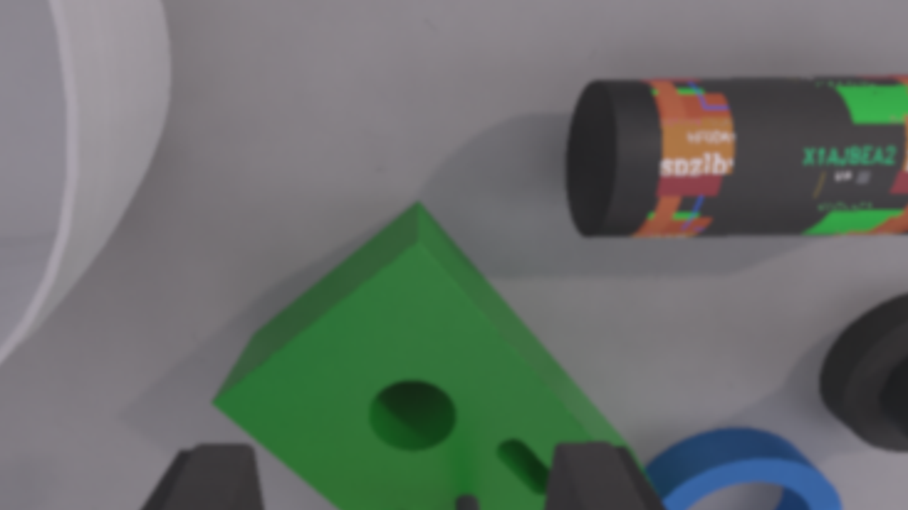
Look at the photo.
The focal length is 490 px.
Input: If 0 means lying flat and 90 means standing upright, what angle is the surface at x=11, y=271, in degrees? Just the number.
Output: 71
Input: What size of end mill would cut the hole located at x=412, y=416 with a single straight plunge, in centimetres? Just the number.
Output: 4
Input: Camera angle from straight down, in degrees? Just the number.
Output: 22
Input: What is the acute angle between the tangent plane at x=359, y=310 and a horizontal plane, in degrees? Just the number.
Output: 1
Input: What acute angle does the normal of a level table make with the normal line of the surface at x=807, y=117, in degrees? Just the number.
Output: 38
